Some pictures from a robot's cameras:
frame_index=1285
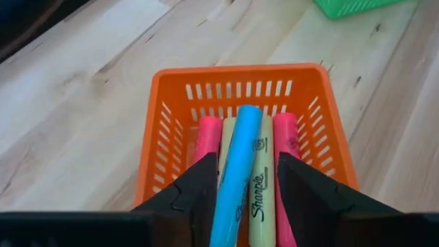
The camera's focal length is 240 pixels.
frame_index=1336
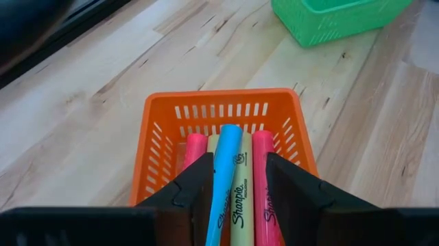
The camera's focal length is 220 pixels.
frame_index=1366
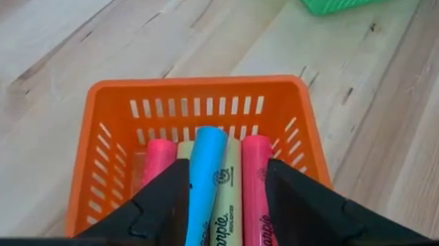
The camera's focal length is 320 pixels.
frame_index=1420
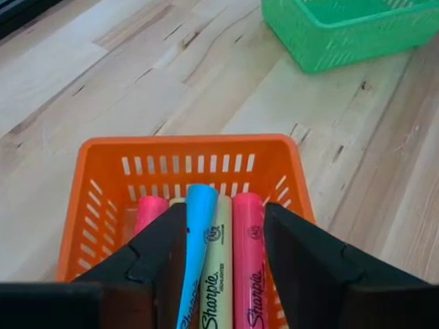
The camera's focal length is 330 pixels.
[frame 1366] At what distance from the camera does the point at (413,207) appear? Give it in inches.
7.8 inches.
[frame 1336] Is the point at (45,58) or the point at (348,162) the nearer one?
The point at (348,162).
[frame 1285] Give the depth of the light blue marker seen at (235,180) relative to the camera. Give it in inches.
5.8 inches.
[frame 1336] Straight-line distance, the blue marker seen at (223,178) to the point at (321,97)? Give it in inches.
5.7 inches.
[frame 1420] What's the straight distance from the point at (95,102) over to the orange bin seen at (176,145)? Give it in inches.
4.7 inches.
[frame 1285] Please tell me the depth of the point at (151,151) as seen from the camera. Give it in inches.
5.5 inches.
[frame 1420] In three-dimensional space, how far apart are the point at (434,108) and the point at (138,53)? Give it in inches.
10.0 inches.
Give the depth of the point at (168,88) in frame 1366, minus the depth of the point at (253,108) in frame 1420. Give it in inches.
-3.7 inches.
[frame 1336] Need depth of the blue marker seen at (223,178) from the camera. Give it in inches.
6.2 inches.
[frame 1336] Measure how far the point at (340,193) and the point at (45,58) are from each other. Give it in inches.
13.4 inches.
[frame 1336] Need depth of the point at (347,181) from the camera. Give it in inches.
7.4 inches.
